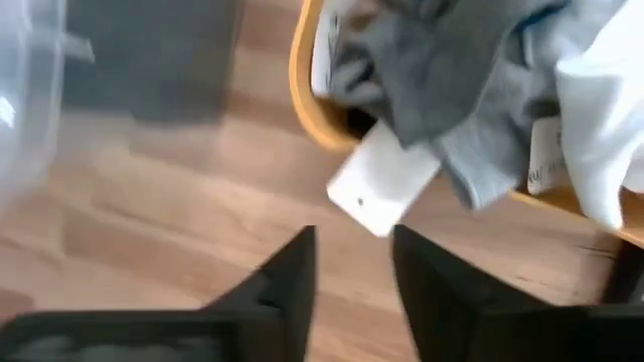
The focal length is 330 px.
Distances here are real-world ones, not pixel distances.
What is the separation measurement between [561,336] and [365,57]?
0.121m

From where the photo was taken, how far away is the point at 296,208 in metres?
0.225

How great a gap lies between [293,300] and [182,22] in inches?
8.48

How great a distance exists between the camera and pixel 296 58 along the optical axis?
5.18 inches

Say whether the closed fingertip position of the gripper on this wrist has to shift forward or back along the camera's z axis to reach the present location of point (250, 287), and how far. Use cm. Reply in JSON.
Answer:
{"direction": "back", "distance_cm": 4.4}

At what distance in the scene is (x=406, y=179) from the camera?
0.149 metres

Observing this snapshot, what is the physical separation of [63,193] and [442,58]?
279mm

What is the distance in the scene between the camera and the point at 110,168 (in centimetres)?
23.8

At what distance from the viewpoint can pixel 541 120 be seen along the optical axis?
14.2 centimetres

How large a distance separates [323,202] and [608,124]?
15.2cm

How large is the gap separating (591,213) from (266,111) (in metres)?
0.184

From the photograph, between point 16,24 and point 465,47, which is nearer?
point 465,47

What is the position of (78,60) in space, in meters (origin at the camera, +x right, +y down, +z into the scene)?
(-0.174, -0.085, 0.225)

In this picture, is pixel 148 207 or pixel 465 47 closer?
pixel 465 47

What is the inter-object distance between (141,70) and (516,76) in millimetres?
226

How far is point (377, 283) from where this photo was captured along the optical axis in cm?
22.7

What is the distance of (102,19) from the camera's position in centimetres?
21.9

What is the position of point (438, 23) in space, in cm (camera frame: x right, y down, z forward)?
(4.5, -6.5, 13.3)

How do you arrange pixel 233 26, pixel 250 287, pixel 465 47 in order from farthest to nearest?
pixel 233 26
pixel 465 47
pixel 250 287

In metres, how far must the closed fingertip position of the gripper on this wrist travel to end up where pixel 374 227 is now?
0.040

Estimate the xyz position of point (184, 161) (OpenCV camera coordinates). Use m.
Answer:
(-0.102, -0.015, 0.230)

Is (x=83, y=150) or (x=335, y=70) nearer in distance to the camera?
(x=335, y=70)

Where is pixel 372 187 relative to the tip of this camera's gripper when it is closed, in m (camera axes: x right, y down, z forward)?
(0.010, -0.016, 0.041)

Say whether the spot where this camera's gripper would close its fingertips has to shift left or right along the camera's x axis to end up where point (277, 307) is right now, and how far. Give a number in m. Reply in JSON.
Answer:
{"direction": "left", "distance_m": 0.020}

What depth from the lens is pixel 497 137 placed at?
0.487ft

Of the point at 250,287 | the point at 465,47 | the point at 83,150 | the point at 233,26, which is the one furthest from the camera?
the point at 83,150

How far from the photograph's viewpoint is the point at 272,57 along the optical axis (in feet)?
0.689
